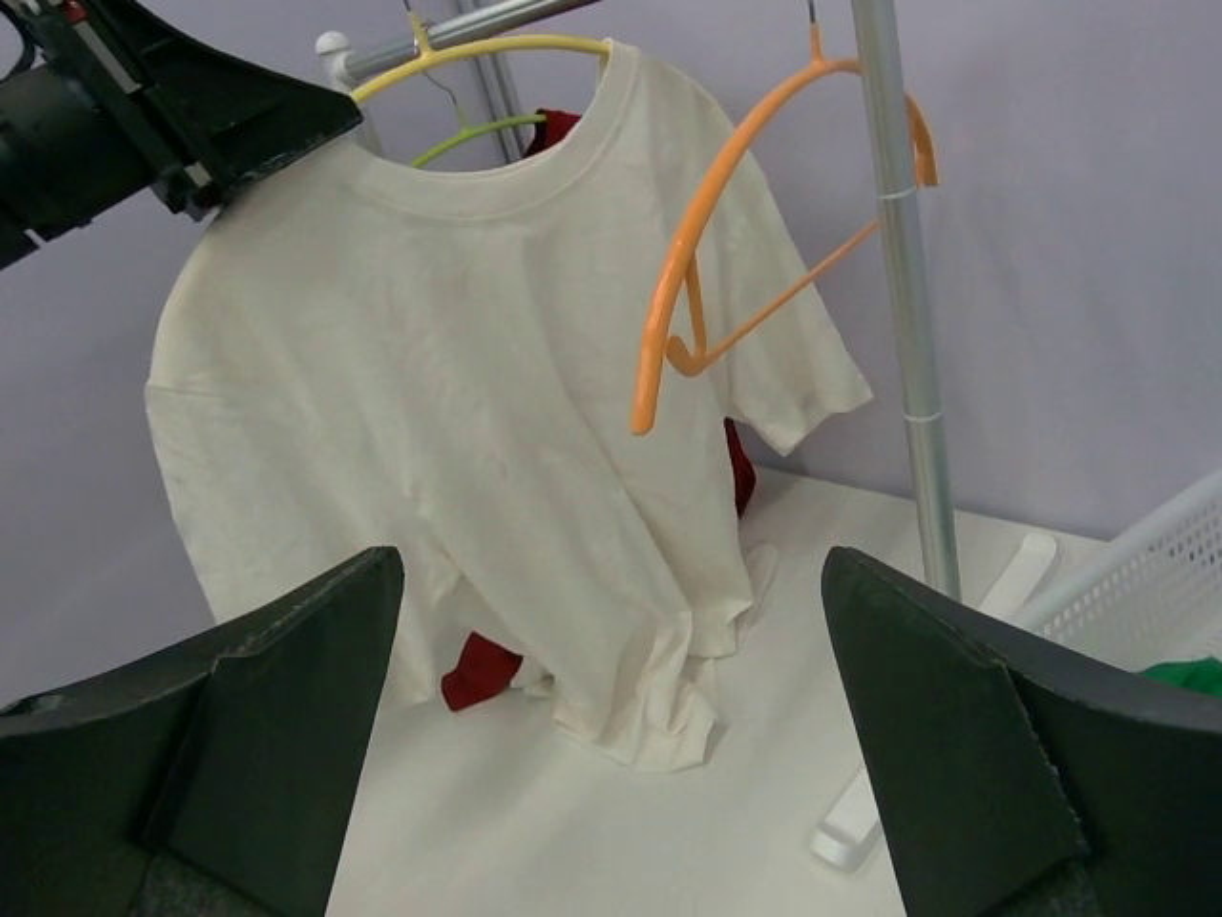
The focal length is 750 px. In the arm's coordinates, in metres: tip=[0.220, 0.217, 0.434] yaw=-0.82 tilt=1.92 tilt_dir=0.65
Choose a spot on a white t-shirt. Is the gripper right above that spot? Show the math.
White t-shirt: pixel (396, 352)
Spot straight below the gripper: below the picture
Offset right in the picture ≈ -0.134 m
Offset up in the picture ≈ 0.280 m
Picture right, in the arm's axes = (cos(yaw), sin(yaw)) = (cos(-0.82), sin(-0.82)) = (0.682, -0.731)
Picture up, in the arm's axes = (-sin(yaw), cos(yaw)) = (0.731, 0.682)
Move = offset right × picture right + offset up × picture up = -0.134 × (0.682, -0.731) + 0.280 × (0.731, 0.682) = (0.113, 0.289) m
Goal = tip + move = (0.220, 0.217) + (0.113, 0.289) = (0.333, 0.506) m
Length of the move = √(0.113² + 0.289²) = 0.310 m
Lined up (within 0.02 m)? 0.310 ≥ 0.02, so no
